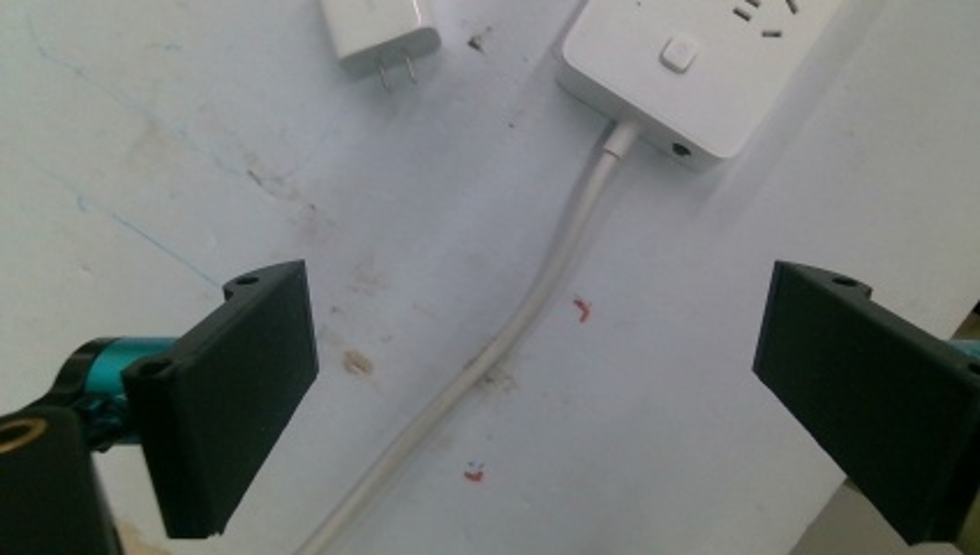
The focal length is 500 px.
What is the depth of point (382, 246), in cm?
24.5
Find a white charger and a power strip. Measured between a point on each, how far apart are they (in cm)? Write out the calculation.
White charger: pixel (382, 28), depth ≈ 21.7 cm
Power strip: pixel (678, 63), depth ≈ 20.2 cm
Difference in the image plane ≈ 12.5 cm
Depth difference = 21.7 - 20.2 = 1.5 cm
Total distance = sqrt(difference in the image plane^2 + depth difference^2) = sqrt(12.5^2 + 1.5^2) = 12.6 cm
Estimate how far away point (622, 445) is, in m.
0.24
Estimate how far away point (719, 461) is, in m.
0.24
